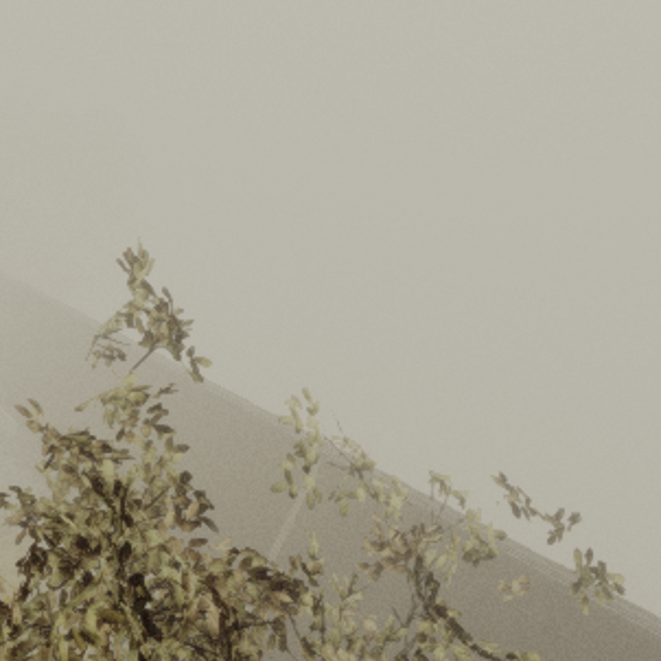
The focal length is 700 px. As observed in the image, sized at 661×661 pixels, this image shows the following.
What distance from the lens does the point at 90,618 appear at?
3072mm

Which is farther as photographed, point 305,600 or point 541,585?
point 541,585

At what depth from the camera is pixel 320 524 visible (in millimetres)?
13857

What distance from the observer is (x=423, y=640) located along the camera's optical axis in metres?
5.21

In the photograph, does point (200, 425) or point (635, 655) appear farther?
point (200, 425)

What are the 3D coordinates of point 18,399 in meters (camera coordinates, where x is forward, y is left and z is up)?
(22.16, 10.20, -2.15)

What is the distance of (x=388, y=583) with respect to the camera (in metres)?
12.7

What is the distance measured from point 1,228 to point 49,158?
6.54 m

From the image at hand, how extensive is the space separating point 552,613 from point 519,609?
45cm

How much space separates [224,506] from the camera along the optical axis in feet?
50.4

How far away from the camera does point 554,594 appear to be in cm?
1125

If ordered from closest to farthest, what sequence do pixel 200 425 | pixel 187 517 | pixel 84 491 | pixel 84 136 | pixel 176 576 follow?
pixel 176 576 < pixel 187 517 < pixel 84 491 < pixel 200 425 < pixel 84 136

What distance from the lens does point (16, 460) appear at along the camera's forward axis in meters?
22.2

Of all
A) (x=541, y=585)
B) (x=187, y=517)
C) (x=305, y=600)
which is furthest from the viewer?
(x=541, y=585)

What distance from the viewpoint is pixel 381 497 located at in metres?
5.50

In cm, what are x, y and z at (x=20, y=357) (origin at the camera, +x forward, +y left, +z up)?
(2328, 1074, -87)

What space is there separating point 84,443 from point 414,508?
32.5ft

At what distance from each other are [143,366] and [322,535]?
25.5 ft

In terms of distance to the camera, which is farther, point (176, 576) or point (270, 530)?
point (270, 530)

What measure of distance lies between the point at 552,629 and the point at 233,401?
8.17 metres
